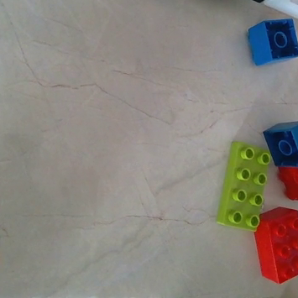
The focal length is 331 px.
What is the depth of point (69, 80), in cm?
21.5
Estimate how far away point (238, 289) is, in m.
0.251
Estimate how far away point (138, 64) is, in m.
0.235
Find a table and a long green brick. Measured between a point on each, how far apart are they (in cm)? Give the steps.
Table: at (63, 128), depth ~ 21.1 cm
Long green brick: at (246, 186), depth ~ 25.0 cm
Difference across the image ~ 13.5 cm
Depth difference = 25.0 - 21.1 = 3.9 cm
Distance = sqrt(difference across the image**2 + depth difference**2) = sqrt(13.5**2 + 3.9**2) = 14.1 cm
